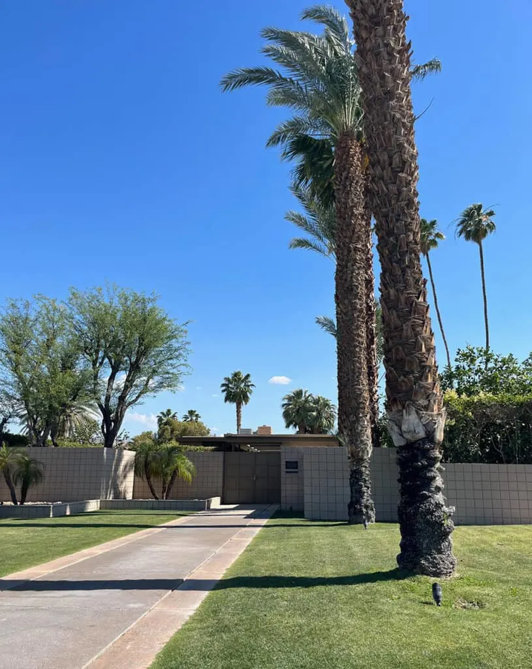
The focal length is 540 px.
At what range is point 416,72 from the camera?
56.9 ft

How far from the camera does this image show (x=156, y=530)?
1328 cm

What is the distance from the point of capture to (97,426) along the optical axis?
34.4m

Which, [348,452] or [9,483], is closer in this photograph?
[348,452]

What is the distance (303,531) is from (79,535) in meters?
5.08

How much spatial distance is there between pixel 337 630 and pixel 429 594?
1.54m

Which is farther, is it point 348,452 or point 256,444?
point 256,444

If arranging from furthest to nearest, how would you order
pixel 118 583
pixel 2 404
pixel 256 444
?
pixel 256 444
pixel 2 404
pixel 118 583

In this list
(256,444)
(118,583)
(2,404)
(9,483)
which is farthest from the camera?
(256,444)

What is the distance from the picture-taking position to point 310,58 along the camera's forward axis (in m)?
14.2

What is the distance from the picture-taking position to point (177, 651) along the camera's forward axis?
4.43m

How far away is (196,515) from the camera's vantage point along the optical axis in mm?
17422

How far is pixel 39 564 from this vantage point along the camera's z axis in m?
8.48

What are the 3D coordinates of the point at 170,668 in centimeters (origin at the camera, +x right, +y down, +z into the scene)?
(-72, 253, 406)

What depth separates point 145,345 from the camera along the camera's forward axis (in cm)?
2548

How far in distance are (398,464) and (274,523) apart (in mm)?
8095

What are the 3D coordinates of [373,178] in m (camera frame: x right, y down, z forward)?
(1.62, -2.35, 8.06)

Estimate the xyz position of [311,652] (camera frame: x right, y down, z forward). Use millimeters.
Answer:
(360, 2504, 4215)

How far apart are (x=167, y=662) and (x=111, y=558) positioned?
5.35 metres

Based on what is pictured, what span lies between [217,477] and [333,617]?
19.4m

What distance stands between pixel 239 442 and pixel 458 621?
21462 millimetres

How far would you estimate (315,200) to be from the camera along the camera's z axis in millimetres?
19344

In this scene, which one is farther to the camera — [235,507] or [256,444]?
[256,444]
